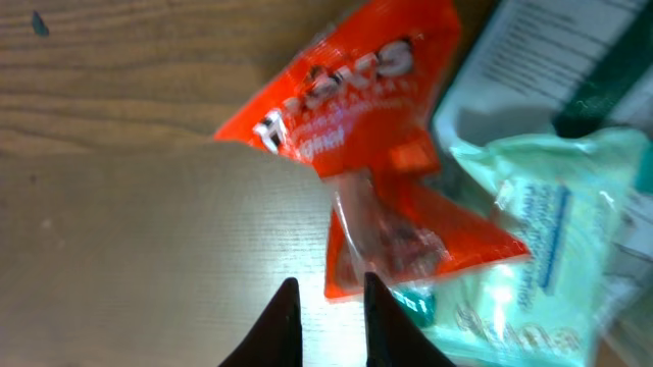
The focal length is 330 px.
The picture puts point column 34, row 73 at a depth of 22 cm.
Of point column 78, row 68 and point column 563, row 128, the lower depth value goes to point column 563, row 128.
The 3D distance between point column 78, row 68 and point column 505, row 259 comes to 28 cm.
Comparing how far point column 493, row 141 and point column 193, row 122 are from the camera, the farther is point column 193, row 122.
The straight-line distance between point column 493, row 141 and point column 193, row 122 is 18 cm.
